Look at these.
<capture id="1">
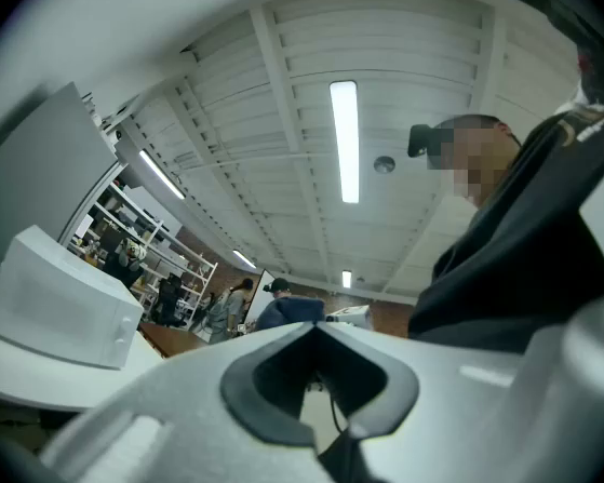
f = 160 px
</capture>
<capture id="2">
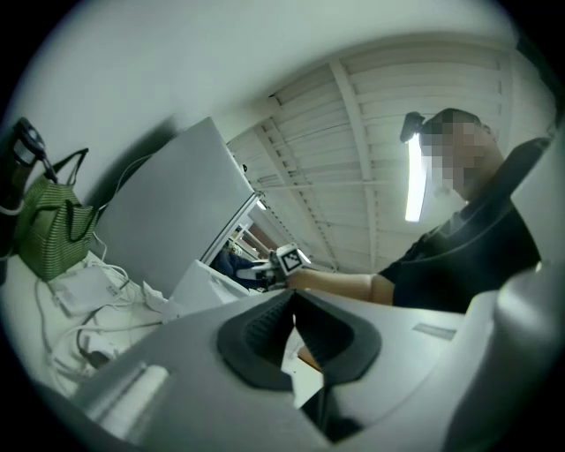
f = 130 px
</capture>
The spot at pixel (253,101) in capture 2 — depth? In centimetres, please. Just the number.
118

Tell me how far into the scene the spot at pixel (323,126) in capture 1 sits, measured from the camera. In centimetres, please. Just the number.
144

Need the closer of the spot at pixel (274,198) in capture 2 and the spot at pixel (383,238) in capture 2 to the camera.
spot at pixel (383,238) in capture 2

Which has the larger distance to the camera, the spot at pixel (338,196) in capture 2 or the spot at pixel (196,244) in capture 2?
spot at pixel (338,196) in capture 2

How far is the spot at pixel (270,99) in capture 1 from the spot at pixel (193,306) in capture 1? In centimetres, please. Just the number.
437

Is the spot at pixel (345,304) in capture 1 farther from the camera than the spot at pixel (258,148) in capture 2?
yes

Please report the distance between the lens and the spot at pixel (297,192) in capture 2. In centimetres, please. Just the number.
273

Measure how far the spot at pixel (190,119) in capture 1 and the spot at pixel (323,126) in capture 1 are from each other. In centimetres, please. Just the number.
178

